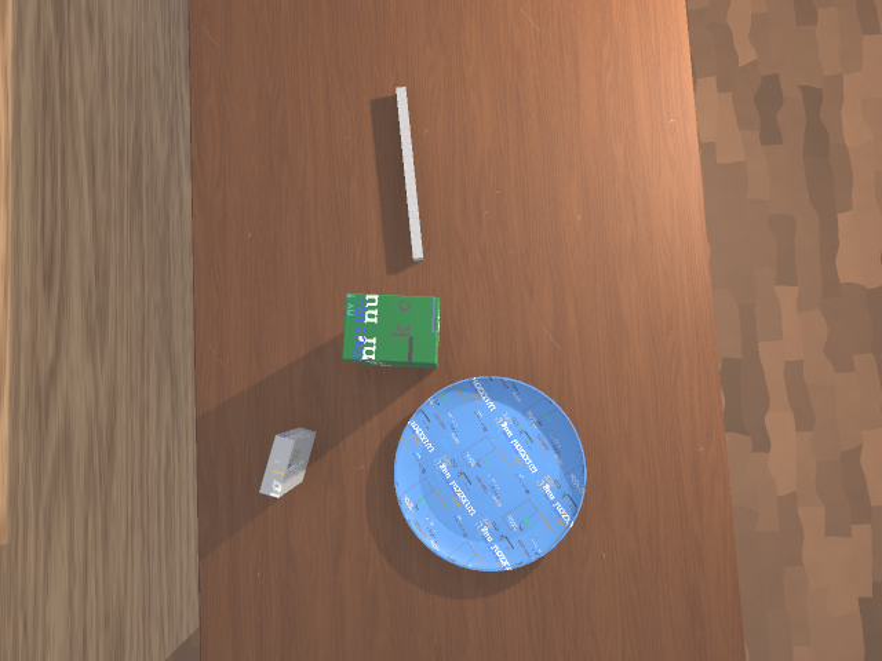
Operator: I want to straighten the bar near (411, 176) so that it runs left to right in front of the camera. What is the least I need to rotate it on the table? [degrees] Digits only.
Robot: 84
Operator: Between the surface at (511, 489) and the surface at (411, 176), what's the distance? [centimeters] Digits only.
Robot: 35
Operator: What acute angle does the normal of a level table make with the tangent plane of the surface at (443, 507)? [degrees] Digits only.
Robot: 90
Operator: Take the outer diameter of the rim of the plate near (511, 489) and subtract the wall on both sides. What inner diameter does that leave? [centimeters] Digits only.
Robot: 19
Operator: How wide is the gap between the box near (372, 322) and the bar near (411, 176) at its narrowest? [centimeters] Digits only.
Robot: 6
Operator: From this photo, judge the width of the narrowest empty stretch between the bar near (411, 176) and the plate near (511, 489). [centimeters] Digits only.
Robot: 14
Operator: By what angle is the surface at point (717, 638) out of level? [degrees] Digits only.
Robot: 0
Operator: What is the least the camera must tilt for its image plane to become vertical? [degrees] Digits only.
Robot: 85
